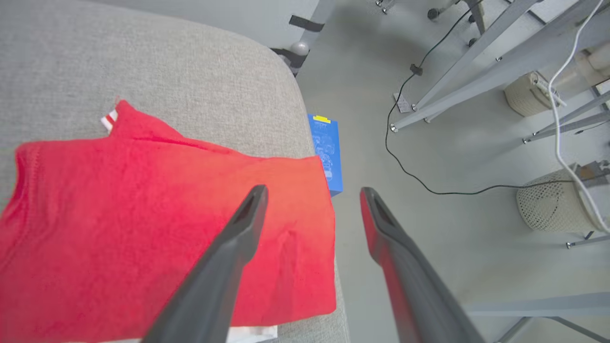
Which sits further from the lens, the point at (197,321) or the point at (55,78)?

The point at (55,78).

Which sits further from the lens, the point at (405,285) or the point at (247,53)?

The point at (247,53).

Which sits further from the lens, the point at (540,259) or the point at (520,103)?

The point at (520,103).

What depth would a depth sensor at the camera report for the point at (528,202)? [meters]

Maybe 1.101 m.

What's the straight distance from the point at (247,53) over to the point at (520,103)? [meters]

Around 1.828 m, point to point.

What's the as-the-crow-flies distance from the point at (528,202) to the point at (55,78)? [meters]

Straight line: 1.613 m.

